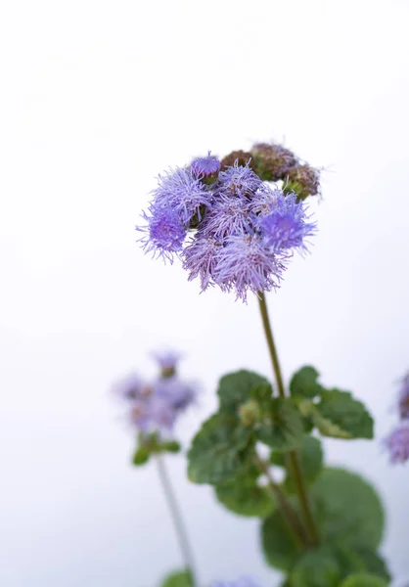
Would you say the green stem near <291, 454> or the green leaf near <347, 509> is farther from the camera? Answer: The green leaf sits farther back.
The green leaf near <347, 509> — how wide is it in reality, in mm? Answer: Looks like 21 mm.
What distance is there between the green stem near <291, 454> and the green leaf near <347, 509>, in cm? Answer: Approximately 4.4 cm.
